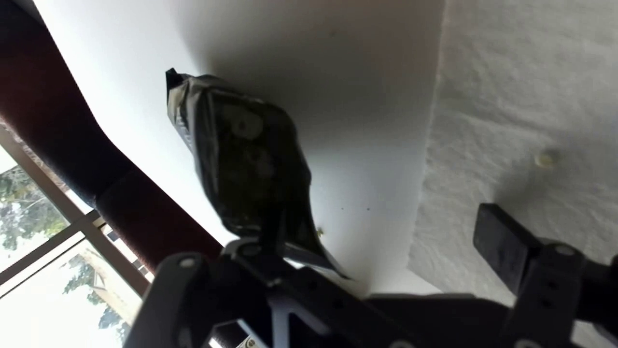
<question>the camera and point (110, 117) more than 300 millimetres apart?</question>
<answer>yes</answer>
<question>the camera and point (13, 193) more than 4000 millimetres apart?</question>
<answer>no</answer>
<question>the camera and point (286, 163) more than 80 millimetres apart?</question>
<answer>yes</answer>
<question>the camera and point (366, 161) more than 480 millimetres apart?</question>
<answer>no</answer>
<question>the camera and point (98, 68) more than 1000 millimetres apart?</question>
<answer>no</answer>
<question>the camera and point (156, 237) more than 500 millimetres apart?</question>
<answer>yes</answer>
